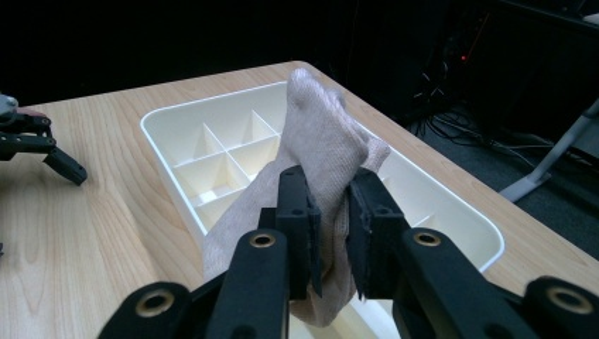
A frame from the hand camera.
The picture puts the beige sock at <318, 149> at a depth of 9.4 cm.
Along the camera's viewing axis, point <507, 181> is 146.2 cm out.
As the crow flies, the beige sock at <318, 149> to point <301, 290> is 4.1 cm.
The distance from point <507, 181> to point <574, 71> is 63.4 cm.
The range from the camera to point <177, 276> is 26.3 cm.
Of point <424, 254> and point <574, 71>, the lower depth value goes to point <424, 254>.
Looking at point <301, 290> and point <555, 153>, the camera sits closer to point <301, 290>.
